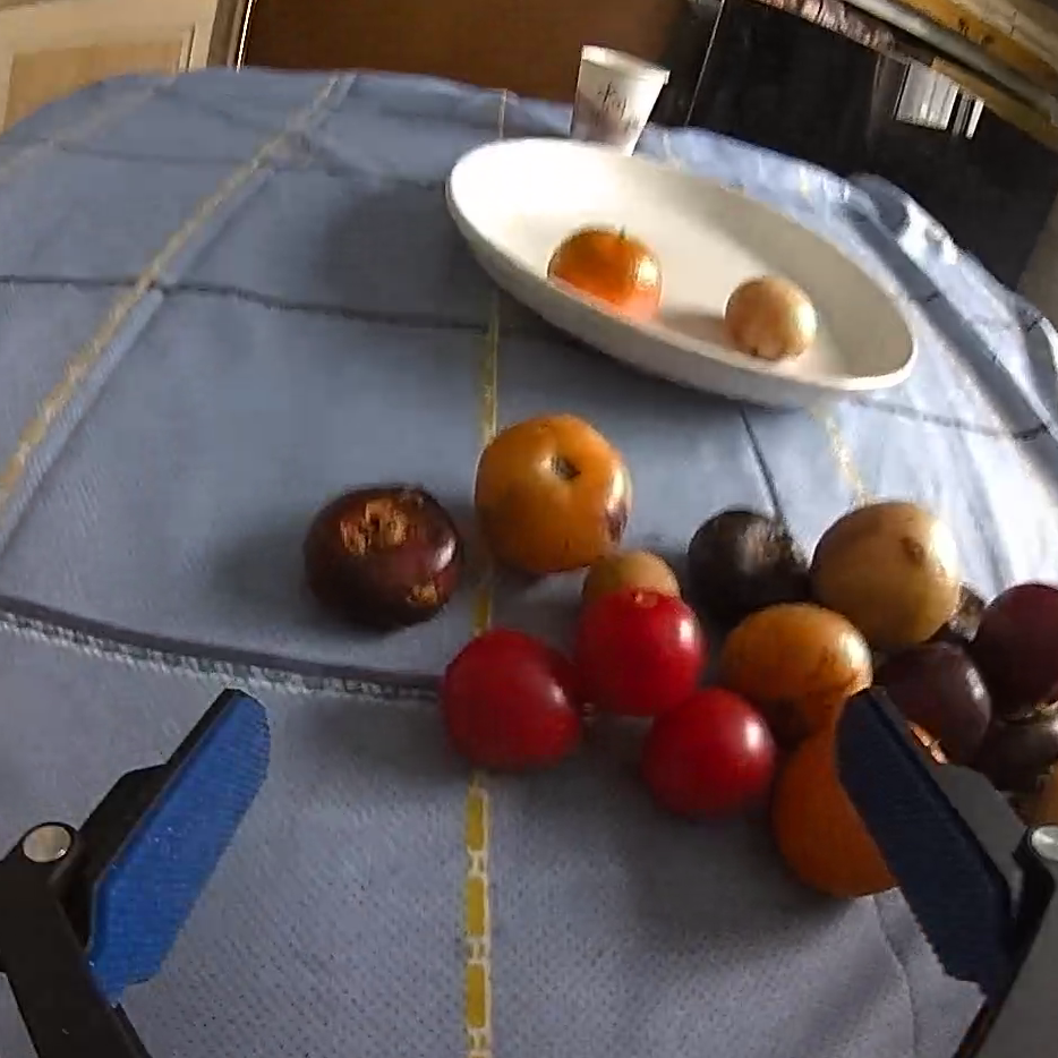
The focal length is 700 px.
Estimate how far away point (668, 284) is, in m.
0.353
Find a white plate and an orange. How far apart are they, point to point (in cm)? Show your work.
White plate: pixel (519, 199), depth ~ 36.0 cm
Orange: pixel (607, 266), depth ~ 25.9 cm
Difference across the image ~ 8.6 cm
Depth difference = 36.0 - 25.9 = 10.1 cm
Straight-line distance = sqrt(difference across the image**2 + depth difference**2) = sqrt(8.6**2 + 10.1**2) = 13.3 cm
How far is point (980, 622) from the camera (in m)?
0.189
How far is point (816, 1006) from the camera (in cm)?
12.1
